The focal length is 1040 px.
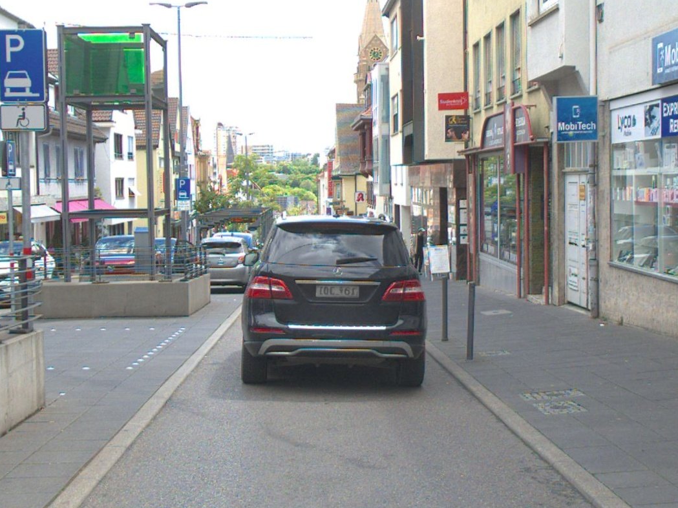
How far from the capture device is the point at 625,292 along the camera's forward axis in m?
15.8

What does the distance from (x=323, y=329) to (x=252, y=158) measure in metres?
60.3

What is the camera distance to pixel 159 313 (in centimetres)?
1978

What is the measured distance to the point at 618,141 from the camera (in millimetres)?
16150

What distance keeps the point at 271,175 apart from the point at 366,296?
60.9m

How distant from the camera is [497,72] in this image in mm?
25307

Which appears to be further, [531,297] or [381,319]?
[531,297]

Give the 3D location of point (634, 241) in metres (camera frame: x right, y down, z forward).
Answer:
(4.49, -0.19, 15.87)

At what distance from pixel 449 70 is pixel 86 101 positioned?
592 inches

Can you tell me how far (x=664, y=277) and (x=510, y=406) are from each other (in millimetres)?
5575

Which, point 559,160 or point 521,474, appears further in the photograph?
point 559,160

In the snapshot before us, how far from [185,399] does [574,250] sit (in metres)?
11.1

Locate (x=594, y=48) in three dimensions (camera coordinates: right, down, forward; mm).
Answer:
(4130, -3170, 16818)

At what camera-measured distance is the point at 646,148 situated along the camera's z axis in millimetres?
16367

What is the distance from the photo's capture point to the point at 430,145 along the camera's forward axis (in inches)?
1291

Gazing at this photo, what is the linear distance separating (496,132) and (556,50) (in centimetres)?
665

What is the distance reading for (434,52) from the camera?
3266 cm

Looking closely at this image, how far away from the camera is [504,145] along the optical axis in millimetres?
23071

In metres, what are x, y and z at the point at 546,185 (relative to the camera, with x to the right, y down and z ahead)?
(4.00, -1.26, 20.11)

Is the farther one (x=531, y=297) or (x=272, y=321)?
(x=531, y=297)

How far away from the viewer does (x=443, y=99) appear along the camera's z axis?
1140 inches

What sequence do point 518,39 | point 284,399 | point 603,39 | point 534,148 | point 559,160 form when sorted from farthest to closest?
point 518,39
point 534,148
point 559,160
point 603,39
point 284,399

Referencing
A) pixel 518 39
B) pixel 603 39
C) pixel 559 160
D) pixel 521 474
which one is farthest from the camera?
pixel 518 39
